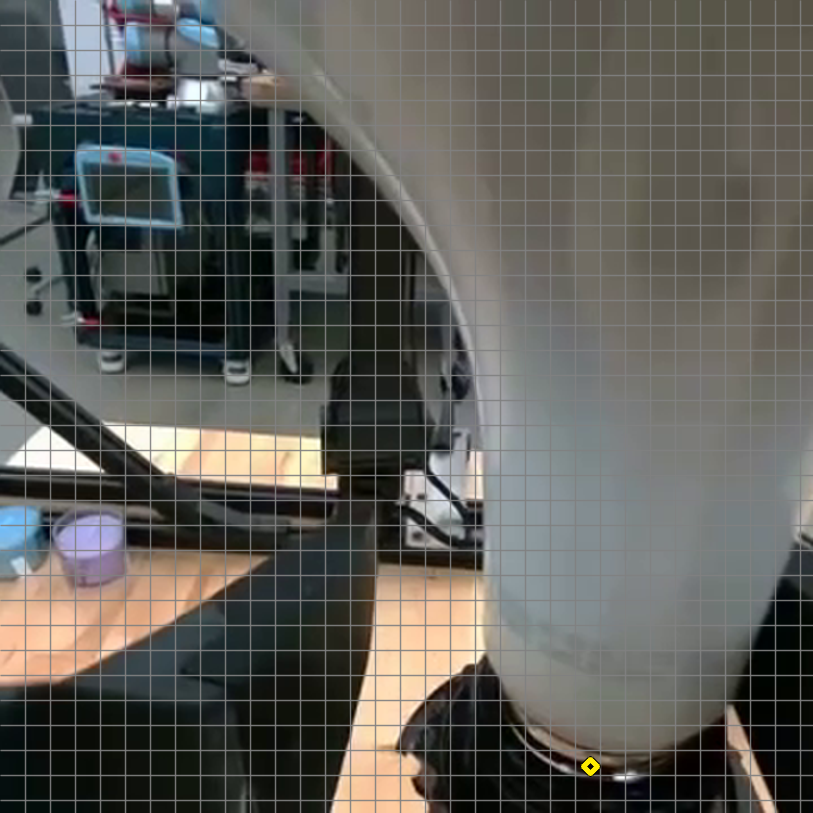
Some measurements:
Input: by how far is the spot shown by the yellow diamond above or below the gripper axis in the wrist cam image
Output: down: 1.6 centimeters
